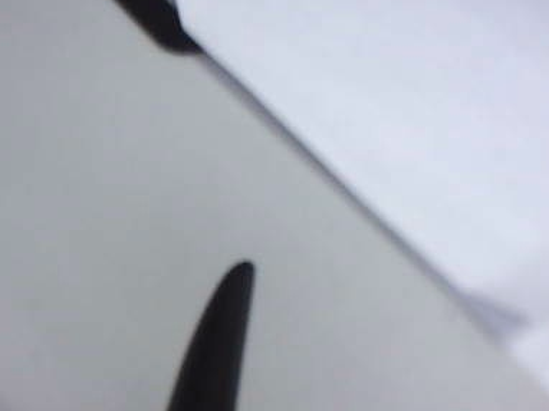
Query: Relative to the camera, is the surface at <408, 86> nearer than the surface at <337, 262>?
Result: nope
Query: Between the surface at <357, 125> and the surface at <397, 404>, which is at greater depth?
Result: the surface at <357, 125>
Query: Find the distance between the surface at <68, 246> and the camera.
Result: 157 mm
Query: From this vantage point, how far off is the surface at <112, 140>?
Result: 186 mm
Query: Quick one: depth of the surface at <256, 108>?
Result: 216 mm
